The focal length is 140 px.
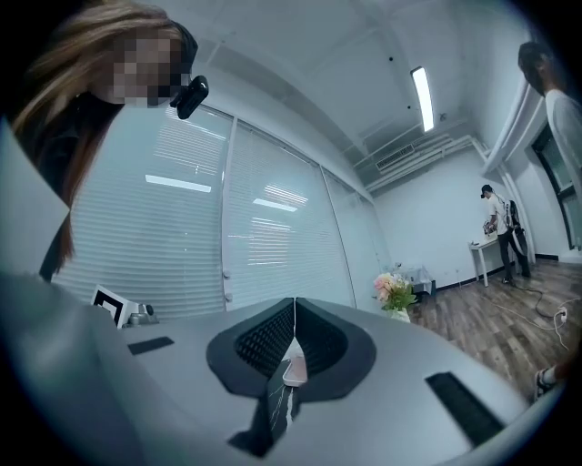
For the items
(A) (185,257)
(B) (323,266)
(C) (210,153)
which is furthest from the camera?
(B) (323,266)

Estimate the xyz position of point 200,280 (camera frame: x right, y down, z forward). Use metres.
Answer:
(-0.390, 0.206, 0.492)

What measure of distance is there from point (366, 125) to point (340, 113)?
2.031 ft

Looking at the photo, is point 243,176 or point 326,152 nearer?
point 243,176

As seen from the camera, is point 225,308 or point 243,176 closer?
point 225,308

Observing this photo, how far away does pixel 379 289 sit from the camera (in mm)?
415

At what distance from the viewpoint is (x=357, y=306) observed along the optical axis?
1.192m

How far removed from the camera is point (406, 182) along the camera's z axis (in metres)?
2.699

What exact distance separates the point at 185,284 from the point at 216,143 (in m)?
0.844

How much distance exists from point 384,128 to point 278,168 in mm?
2732

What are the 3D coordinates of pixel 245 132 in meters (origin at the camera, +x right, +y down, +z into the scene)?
(-0.401, -0.831, 0.974)

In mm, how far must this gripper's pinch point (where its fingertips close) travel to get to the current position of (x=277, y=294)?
682

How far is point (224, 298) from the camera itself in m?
0.512

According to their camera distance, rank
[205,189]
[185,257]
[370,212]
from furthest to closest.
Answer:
[370,212] > [205,189] > [185,257]

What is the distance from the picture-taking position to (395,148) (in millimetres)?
2559

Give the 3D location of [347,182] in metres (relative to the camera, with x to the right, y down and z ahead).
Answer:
(0.920, -0.834, 2.181)

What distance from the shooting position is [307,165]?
4.747 feet

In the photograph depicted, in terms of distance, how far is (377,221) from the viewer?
9.694 ft

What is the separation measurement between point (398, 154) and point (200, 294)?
12.192 ft

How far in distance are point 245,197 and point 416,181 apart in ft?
12.362

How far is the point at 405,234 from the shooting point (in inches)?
105.72

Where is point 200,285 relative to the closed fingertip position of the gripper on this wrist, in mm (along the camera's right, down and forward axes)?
(-381, 171, 380)

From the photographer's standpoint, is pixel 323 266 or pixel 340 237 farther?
pixel 340 237

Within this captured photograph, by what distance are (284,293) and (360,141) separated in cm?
321.4

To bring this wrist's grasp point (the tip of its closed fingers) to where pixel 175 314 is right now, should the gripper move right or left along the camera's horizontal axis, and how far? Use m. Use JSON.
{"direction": "left", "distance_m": 0.442}

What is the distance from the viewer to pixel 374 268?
1.807 m

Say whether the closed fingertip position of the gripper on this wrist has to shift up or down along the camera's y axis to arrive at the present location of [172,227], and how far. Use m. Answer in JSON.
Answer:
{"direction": "up", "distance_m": 0.067}
